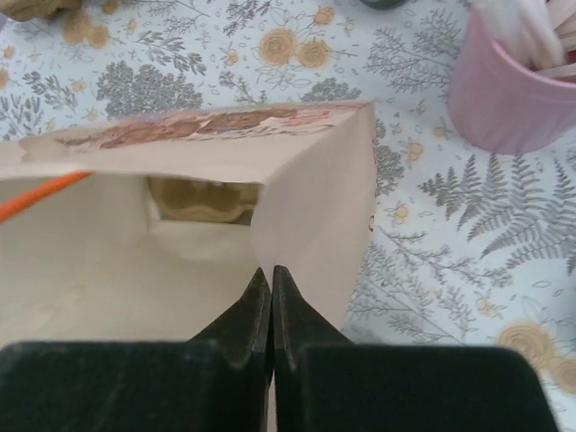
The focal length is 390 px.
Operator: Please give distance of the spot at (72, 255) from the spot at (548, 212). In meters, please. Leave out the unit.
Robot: 0.385
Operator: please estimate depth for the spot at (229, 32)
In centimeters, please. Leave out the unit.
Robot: 42.8
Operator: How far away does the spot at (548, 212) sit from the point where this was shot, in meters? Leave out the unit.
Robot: 0.332
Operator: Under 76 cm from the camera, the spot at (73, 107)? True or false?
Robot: true
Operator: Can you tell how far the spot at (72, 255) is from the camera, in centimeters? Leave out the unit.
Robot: 28.5
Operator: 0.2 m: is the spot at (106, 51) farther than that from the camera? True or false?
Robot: true
